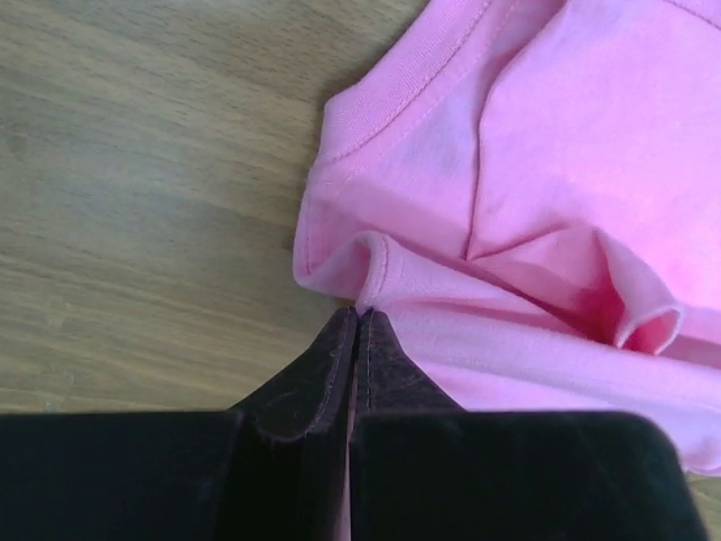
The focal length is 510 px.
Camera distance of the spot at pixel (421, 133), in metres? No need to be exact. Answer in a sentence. The distance between the lens and the spot at pixel (421, 133) is 0.17 m.
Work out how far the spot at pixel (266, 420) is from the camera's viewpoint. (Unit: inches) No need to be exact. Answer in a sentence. The spot at pixel (266, 420) has a depth from the camera of 3 in.
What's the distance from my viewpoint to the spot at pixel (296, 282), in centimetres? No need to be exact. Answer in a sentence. Along the camera's viewing axis, the spot at pixel (296, 282) is 19 cm out.
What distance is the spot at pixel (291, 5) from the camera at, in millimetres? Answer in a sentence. From the viewpoint of this photo, the spot at pixel (291, 5) is 152 mm away.
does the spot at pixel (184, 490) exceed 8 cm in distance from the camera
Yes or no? no
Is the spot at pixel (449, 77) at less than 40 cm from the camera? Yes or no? yes
